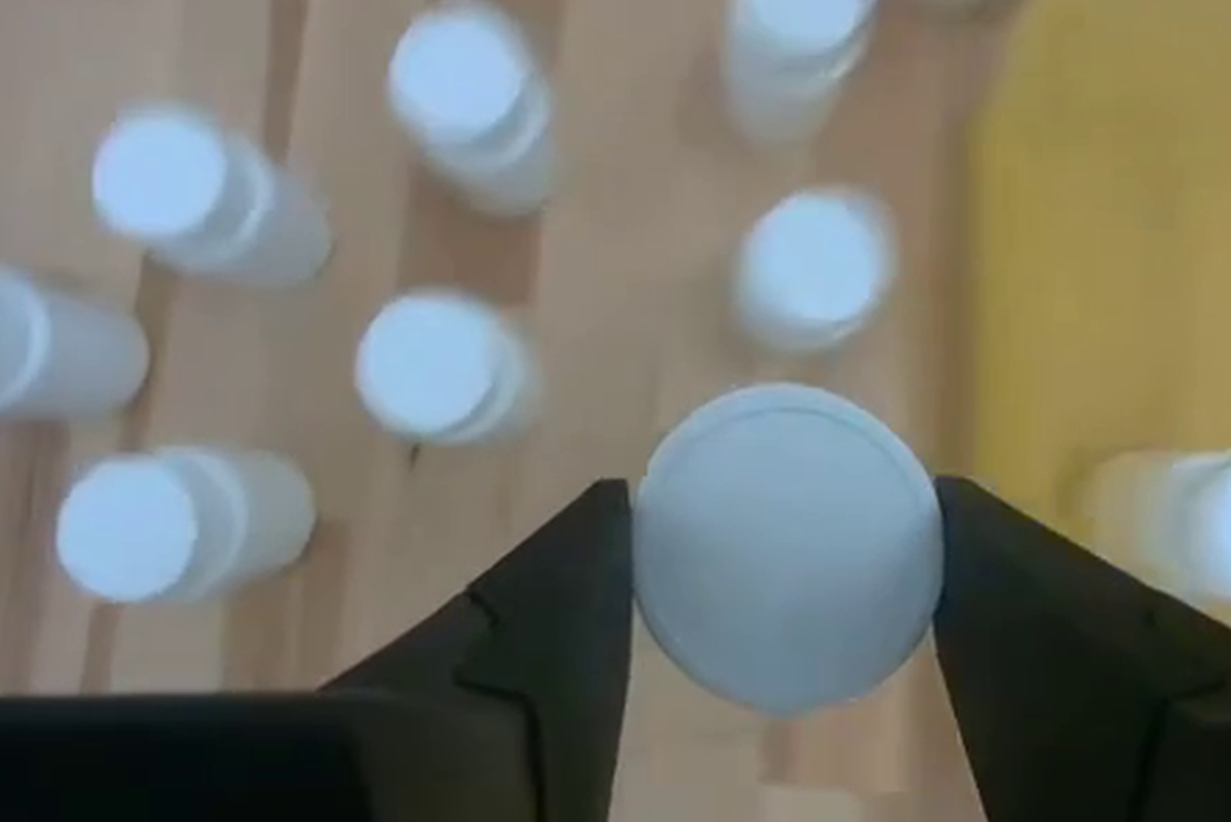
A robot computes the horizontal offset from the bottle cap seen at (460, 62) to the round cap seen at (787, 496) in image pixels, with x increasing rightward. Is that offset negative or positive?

positive

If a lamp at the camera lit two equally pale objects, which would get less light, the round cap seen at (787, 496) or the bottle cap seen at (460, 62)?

the bottle cap

